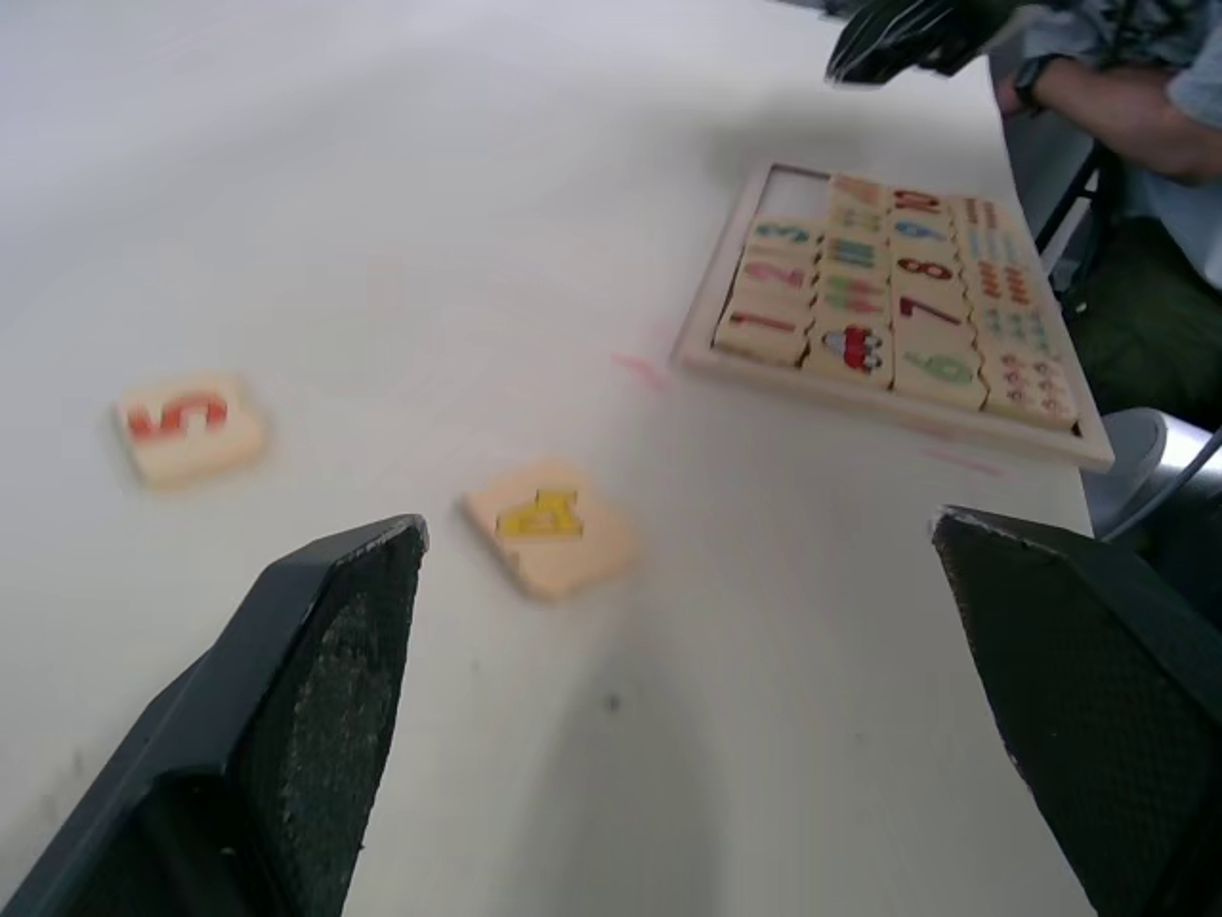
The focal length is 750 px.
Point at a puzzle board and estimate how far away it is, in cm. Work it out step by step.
Location: (902, 304)
Opposite edges: (714, 255), (1070, 344)
Size in the image = sqrt((1070 - 714)**2 + (344 - 255)**2) = 367 px
Actual size ~ 12.7 cm
Distance from the camera = focal length * actual size / size in the image = 750 * 12.7 / 367 = 26.0 cm
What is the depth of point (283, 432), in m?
0.189
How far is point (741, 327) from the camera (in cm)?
23.9
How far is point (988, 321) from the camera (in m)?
0.260
